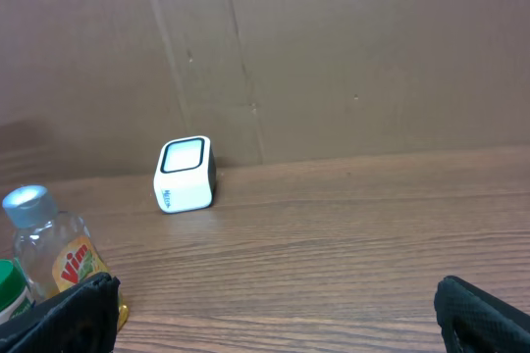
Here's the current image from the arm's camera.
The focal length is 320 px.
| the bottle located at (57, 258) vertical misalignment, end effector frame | Down: 10.5 cm |
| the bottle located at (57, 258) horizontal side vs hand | Left |
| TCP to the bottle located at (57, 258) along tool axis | 14.2 cm |
